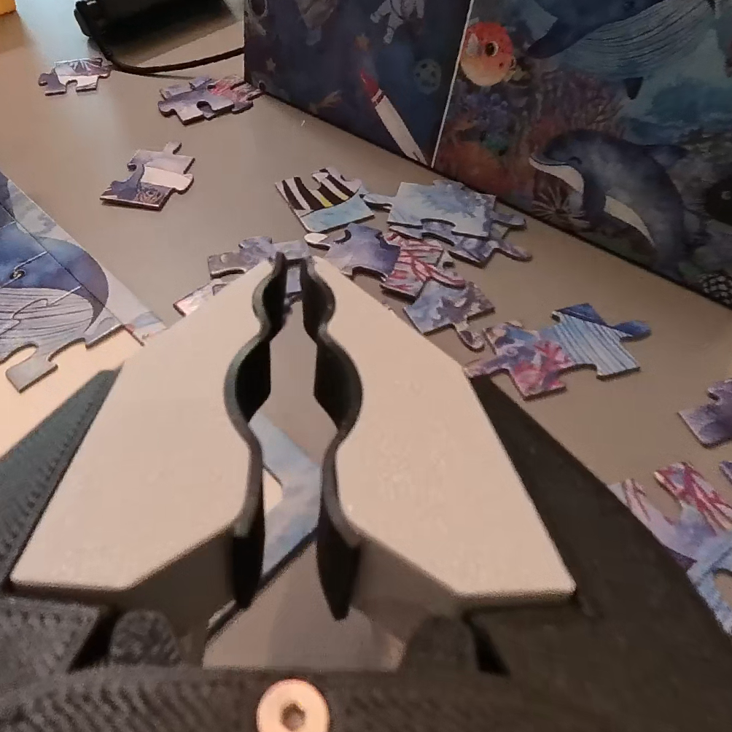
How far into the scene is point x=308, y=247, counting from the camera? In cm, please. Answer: 26.6 centimetres
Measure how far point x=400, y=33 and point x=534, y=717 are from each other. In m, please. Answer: 0.295 metres
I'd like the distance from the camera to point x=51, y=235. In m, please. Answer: 0.268 metres
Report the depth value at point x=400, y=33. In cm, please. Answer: 27.8 centimetres
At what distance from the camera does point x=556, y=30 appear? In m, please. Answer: 0.237 metres
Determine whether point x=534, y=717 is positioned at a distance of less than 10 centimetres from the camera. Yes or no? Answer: yes
